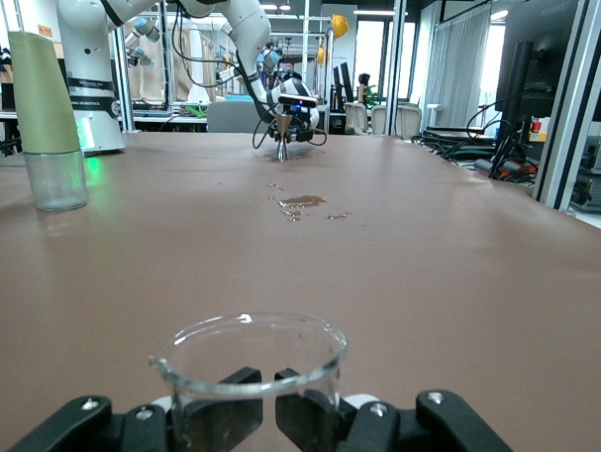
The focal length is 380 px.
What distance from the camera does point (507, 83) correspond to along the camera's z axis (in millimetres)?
1215

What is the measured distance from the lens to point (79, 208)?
572 millimetres

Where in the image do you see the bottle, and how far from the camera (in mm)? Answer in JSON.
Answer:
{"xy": [50, 112], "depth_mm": 520}

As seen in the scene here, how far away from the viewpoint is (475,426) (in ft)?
0.296

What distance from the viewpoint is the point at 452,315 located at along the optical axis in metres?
0.319

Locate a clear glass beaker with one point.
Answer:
(247,355)

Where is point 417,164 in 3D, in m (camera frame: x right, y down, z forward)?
(0.315, -0.167, 1.040)

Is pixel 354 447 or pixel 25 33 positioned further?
pixel 25 33

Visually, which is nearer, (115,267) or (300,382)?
(300,382)

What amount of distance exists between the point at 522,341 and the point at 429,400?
9.14 inches

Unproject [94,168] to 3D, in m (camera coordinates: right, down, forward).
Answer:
(-0.477, -0.134, 0.879)

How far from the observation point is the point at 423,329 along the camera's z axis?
0.299m

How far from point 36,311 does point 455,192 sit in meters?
0.680

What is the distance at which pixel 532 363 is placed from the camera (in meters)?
0.263

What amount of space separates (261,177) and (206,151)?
1.378ft

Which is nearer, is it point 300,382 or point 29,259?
point 300,382

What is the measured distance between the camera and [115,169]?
0.873 meters

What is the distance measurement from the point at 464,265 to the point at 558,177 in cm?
31.2

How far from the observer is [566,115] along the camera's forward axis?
0.575 m
